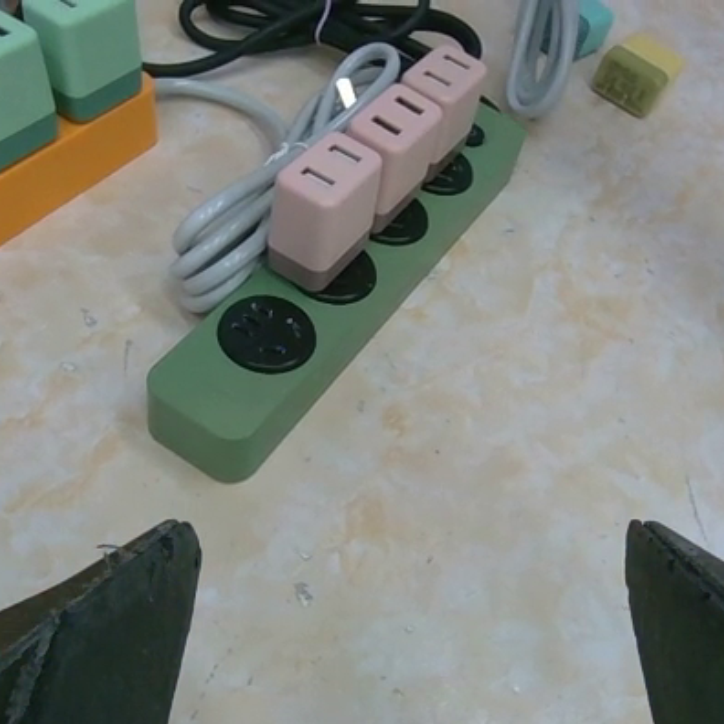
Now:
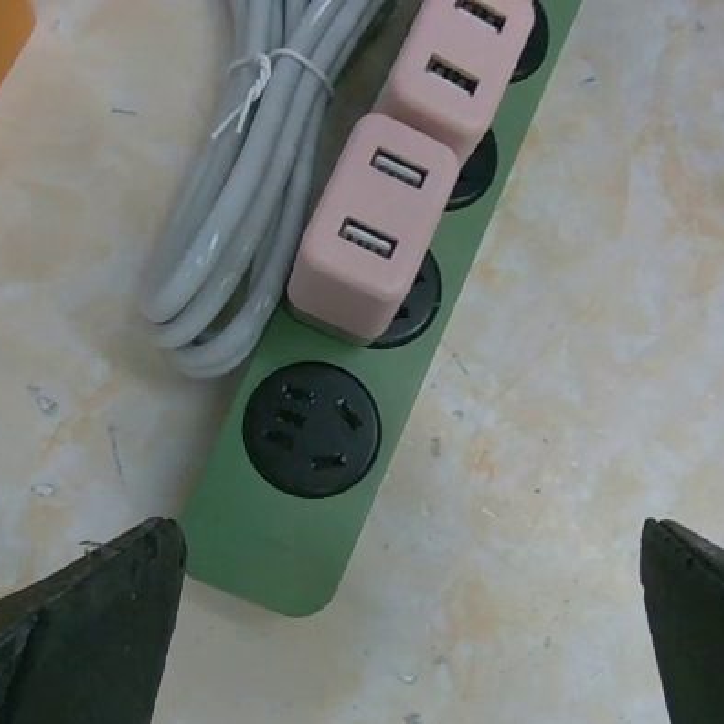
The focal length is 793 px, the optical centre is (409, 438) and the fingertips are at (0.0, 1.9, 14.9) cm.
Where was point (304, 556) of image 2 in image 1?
[240, 404]
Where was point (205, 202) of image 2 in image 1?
[227, 186]
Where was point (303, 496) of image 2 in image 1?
[248, 368]
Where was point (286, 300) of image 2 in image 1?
[266, 260]
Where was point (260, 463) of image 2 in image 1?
[224, 342]
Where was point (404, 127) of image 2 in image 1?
[352, 139]
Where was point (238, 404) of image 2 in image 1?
[219, 309]
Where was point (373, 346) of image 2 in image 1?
[322, 299]
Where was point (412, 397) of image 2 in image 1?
[347, 358]
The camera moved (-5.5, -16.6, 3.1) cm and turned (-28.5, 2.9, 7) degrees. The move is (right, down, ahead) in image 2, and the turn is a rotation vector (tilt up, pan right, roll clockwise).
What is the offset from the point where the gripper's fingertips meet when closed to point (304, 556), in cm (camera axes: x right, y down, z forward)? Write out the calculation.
Same point in image 1: (240, 404)
Lens distortion: small
Corrected for the turn = (240, 404) rotated by (28.5, -2.9, -7) degrees = (136, -11)
Parallax in y = -11 − 556 = -567 px
Pixels from centre = -11 − 438 = -449 px
Depth = (focal length × move down − pixels from centre × move ahead) ÷ parallax = (793 × (-16.6) − (-449) × 3.1) ÷ (-567) = (-13163.8 − (-1391.9)) ÷ (-567) = -11771.9 ÷ (-567) = 20.8 cm
Right of the camera = (x − centre x) × depth ÷ focal length = (304 − 409) × 20.8 ÷ 793 = -2.8 cm
Down from the camera = (y − centre y) × depth ÷ focal length = (556 − 438) × 20.8 ÷ 793 = 3.1 cm
From the fingertips = (right, down, depth) − fingertips = (-2.8, 3.1, 20.8) − (0.0, 1.9, 14.9) = (-2.8, 1.2, 5.9) cm
Between the fingers? no
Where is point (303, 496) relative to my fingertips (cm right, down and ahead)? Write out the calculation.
Same point in image 1: (248, 368)
Lens distortion: small
Corrected for the turn = (248, 368) rotated by (28.5, -2.9, -7) degrees = (134, -61)
Parallax in y = -61 − 496 = -557 px
Pixels from centre = -61 − 438 = -499 px
Depth = (focal length × move down − pixels from centre × move ahead) ÷ parallax = (793 × (-16.6) − (-499) × 3.1) ÷ (-557) = (-13163.8 − (-1546.9)) ÷ (-557) = -11616.9 ÷ (-557) = 20.9 cm
Right of the camera = (x − centre x) × depth ÷ focal length = (303 − 409) × 20.9 ÷ 793 = -2.8 cm
Down from the camera = (y − centre y) × depth ÷ focal length = (496 − 438) × 20.9 ÷ 793 = 1.5 cm
From the fingertips = (right, down, depth) − fingertips = (-2.8, 1.5, 20.9) − (0.0, 1.9, 14.9) = (-2.8, -0.4, 6.0) cm
Between the fingers? no
